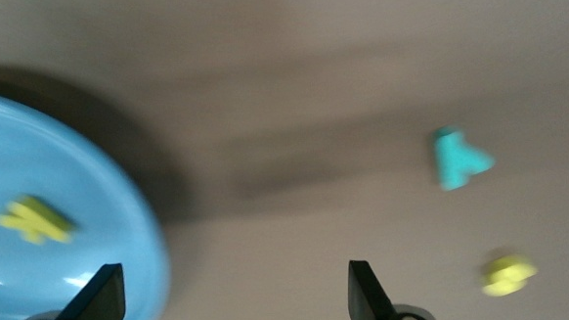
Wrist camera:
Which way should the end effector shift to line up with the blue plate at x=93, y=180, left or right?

Left

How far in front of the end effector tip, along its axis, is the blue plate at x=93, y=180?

~38 millimetres

